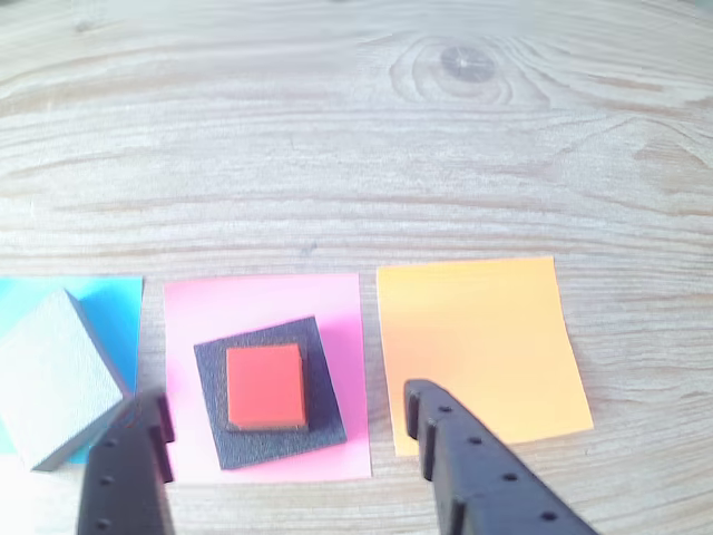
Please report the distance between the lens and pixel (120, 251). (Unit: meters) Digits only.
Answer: 0.245
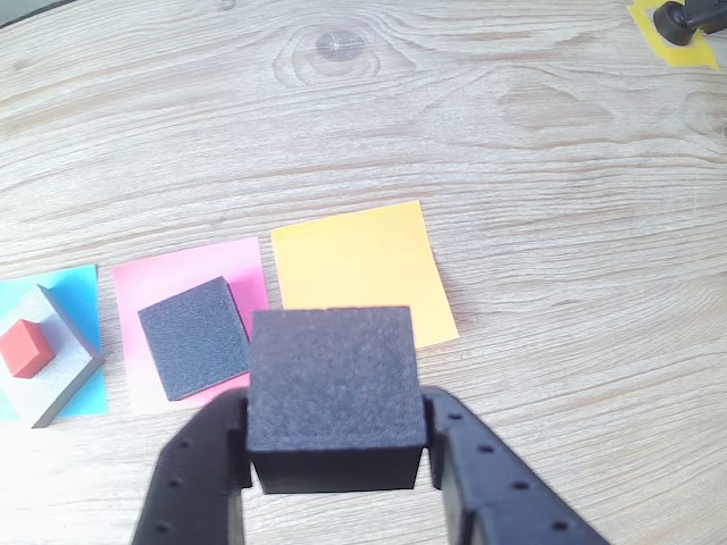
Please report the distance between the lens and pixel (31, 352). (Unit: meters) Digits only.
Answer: 0.200
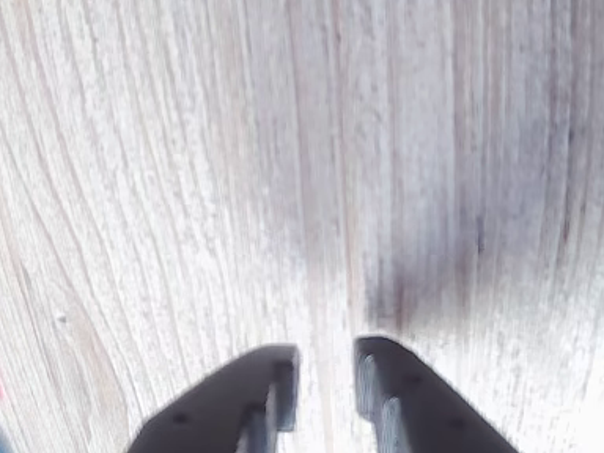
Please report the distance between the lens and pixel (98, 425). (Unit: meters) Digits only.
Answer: 0.181
